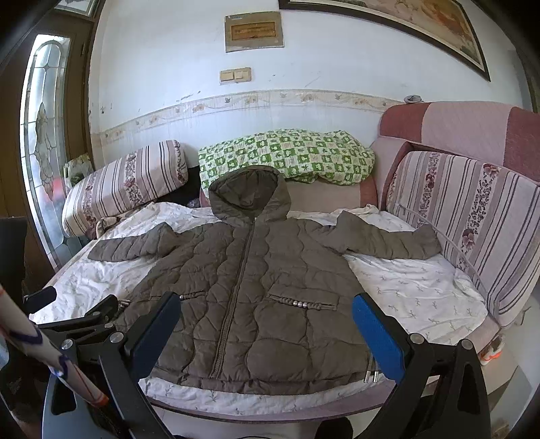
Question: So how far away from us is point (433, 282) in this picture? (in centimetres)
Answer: 40.2 cm

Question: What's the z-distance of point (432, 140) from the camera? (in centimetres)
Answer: 54.5 cm

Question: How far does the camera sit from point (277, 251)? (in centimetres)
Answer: 57.1 cm

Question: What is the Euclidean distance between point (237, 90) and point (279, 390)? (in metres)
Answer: 1.233 m

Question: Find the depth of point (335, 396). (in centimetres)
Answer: 23.2 cm

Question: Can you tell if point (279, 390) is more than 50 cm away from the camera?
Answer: No

